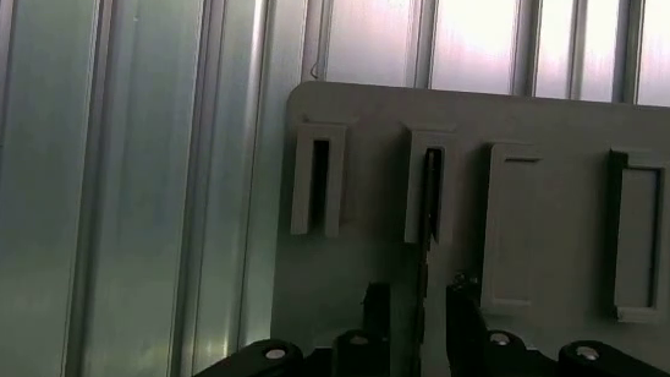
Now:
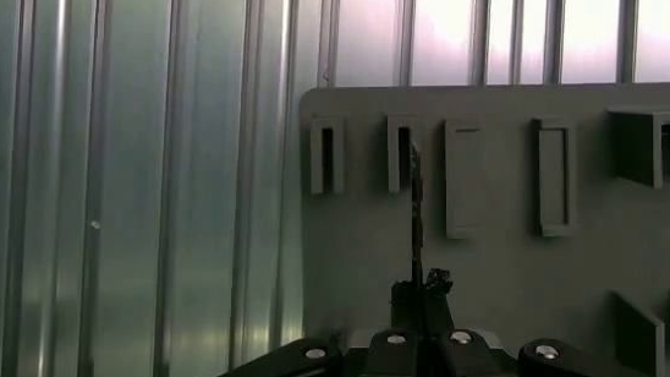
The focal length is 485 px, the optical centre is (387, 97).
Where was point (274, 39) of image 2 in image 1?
[243, 18]
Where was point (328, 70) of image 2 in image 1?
[317, 64]
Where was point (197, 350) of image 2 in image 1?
out of view
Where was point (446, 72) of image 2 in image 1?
[480, 76]
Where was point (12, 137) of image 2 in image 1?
out of view
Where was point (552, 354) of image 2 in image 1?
on the gripper
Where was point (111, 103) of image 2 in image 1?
[15, 97]
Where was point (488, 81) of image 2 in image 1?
[537, 91]
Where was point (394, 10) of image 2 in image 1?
out of view
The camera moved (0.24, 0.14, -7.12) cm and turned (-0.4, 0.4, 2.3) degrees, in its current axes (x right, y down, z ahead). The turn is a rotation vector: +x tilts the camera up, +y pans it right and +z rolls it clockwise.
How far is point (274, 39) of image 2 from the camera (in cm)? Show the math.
Same point in image 1: (243, 18)
Lens distortion: small
Without the rotation = (243, 18) rotated by (0.4, -0.4, -2.3) degrees = (236, 20)
Shift in x = 236 - 274 = -38 px
Pixels from centre = 236 - 387 = -151 px
Depth = (focal length · move right - pixels from centre · move ahead) / shift = (485 · 0.24 - (-151) · (-7.12)) / (-38) = (116.4 - 1075.12) / (-38) = -958.72 / (-38) = 25.2 cm
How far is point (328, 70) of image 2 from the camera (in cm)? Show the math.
Same point in image 1: (317, 64)
Lens distortion: small
Without the rotation = (317, 64) rotated by (0.4, -0.4, -2.3) degrees = (312, 63)
Shift in x = 312 - 328 = -16 px
Pixels from centre = 312 - 387 = -75 px
Depth = (focal length · move right - pixels from centre · move ahead) / shift = (485 · 0.24 - (-75) · (-7.12)) / (-16) = (116.4 - 534) / (-16) = -417.6 / (-16) = 26.1 cm
